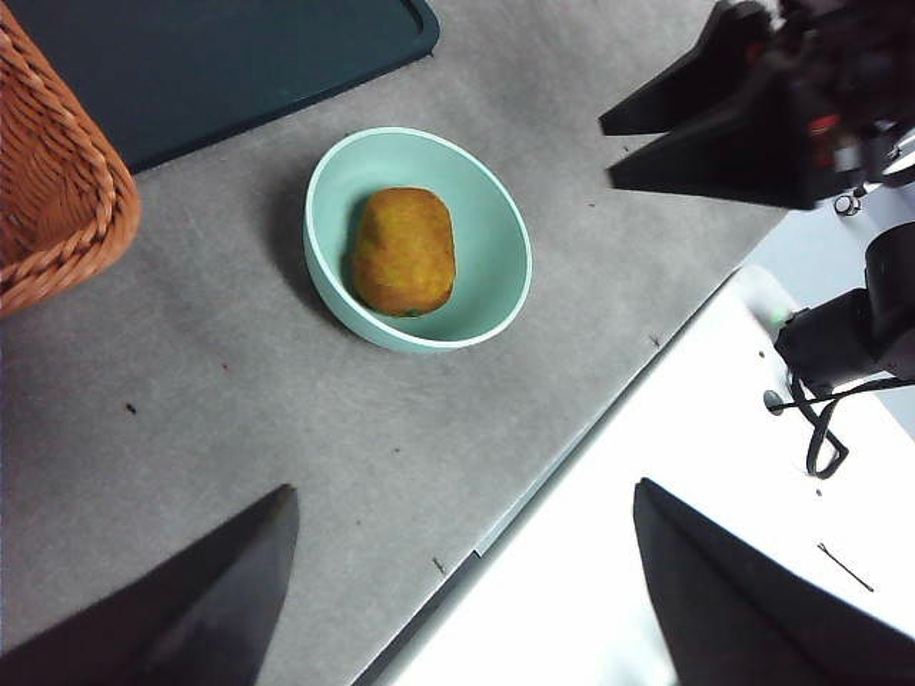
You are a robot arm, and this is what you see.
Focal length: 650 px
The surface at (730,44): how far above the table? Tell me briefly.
Its height is 17.0 cm.
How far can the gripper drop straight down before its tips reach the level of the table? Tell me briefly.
The drop is 19.7 cm.
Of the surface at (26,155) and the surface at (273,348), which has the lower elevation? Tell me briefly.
It's the surface at (273,348).
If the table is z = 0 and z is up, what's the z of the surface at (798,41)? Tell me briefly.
It's 20.3 cm up.
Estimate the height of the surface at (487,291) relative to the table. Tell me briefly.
Its height is 3.0 cm.
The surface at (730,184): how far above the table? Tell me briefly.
It's 16.0 cm up.
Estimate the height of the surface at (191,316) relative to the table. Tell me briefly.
Its height is 0.0 cm.
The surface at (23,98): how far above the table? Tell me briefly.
Its height is 5.7 cm.
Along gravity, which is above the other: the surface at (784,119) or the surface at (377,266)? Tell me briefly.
It's the surface at (784,119).
